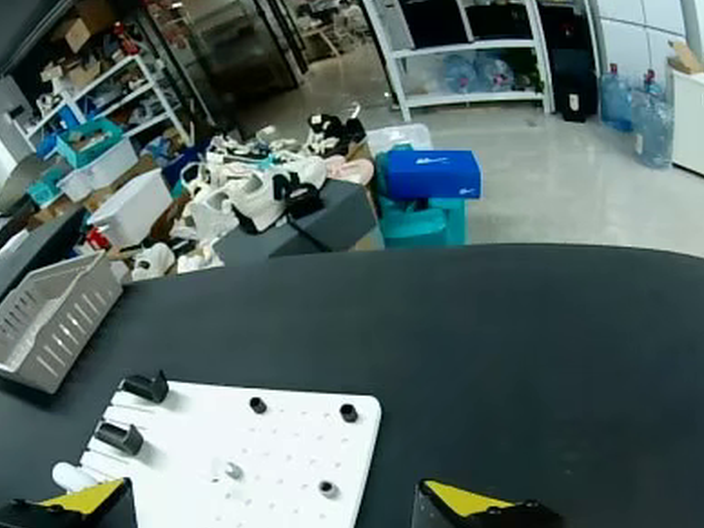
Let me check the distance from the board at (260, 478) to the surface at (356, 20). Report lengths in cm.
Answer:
610.0
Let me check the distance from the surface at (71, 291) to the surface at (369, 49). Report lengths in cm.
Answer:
568.7
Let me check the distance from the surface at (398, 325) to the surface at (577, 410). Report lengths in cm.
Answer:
18.0
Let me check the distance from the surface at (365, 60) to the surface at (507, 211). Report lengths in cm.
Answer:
409.5
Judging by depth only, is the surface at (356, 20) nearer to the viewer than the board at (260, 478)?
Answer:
no
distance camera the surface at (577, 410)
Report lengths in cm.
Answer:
24.1
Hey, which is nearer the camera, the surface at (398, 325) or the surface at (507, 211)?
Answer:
surface at (398, 325)
